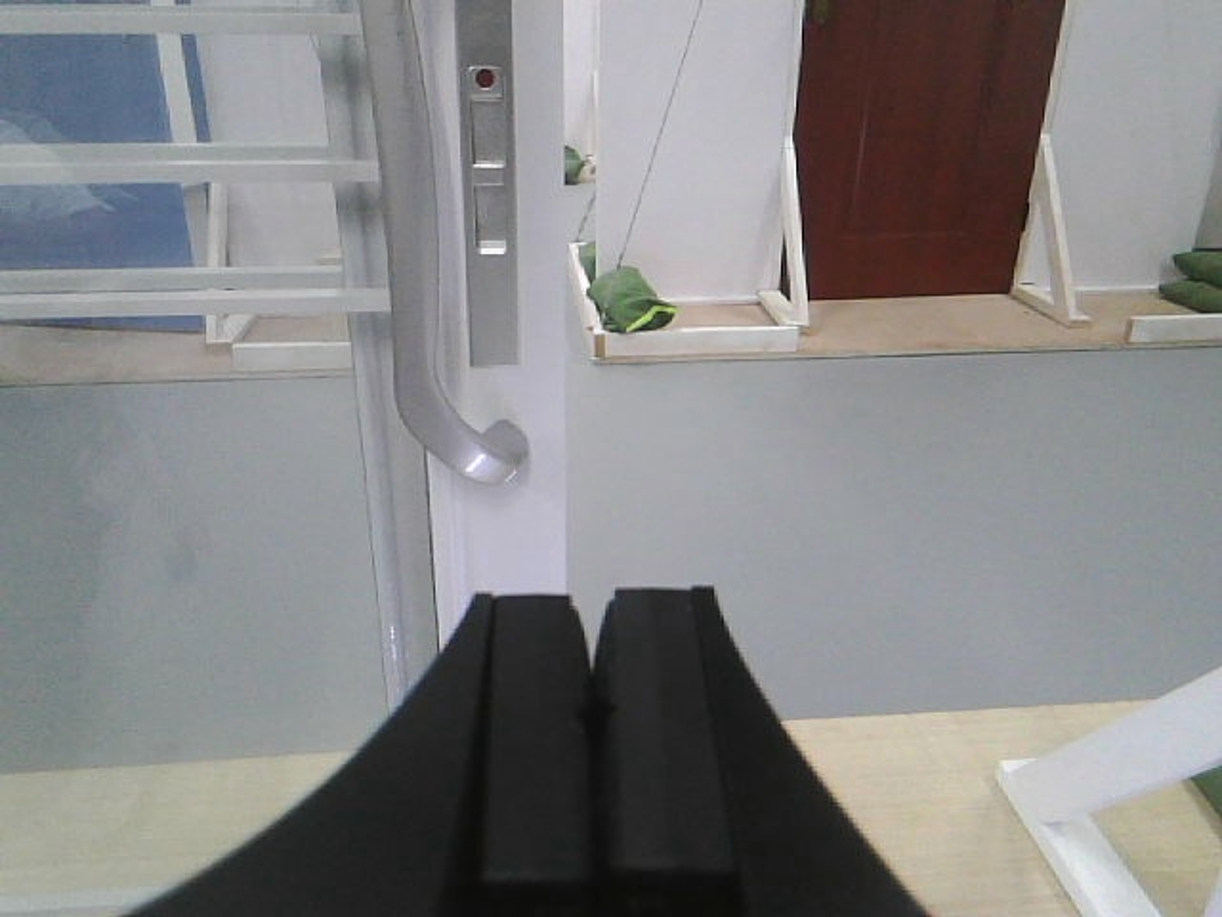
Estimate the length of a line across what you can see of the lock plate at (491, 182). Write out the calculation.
Real size ≈ 2.4 cm
Endpoints: (465, 183), (513, 182)
Apparent size = sqrt((513 - 465)^2 + (183 - 182)^2) = 48 px
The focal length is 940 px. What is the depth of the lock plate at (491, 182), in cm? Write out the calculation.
Distance from the camera = focal length * real size / apparent size = 940 * 2.4 / 48 = 47.0 cm
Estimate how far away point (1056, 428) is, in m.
2.285
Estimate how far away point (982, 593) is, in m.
1.672
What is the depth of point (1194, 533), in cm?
186.0
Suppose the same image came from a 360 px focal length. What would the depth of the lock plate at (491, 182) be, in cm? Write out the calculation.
Distance from the camera = focal length * real size / apparent size = 360 * 2.4 / 48 = 18.0 cm
